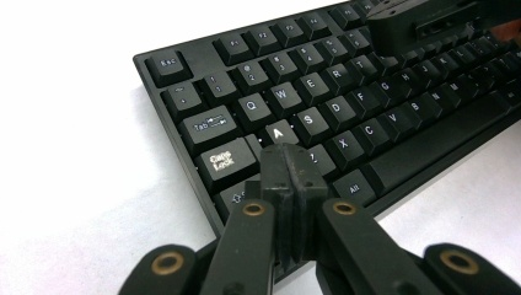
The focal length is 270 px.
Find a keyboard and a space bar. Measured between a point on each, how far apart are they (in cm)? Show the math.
Keyboard: at (284, 80), depth: about 14.7 cm
Space bar: at (407, 159), depth: about 13.9 cm
Offset across the image: about 7.7 cm
Depth offset = 14.7 - 13.9 = 0.8 cm
Total distance = sqrt(offset across the image^2 + depth offset^2) = sqrt(7.7^2 + 0.8^2) = 7.7 cm
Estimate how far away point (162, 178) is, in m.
0.130
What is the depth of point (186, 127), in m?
0.122
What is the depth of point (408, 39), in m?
0.135
